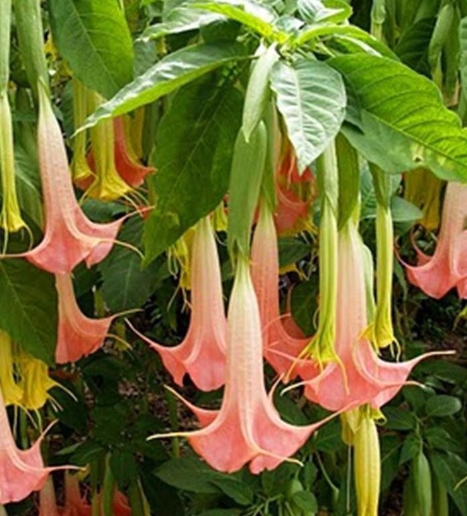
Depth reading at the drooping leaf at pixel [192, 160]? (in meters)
Its depth is about 1.49 m.
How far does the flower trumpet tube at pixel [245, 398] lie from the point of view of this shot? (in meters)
Looks like 1.33 m.
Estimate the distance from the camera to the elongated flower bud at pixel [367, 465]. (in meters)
It's about 1.53 m away.
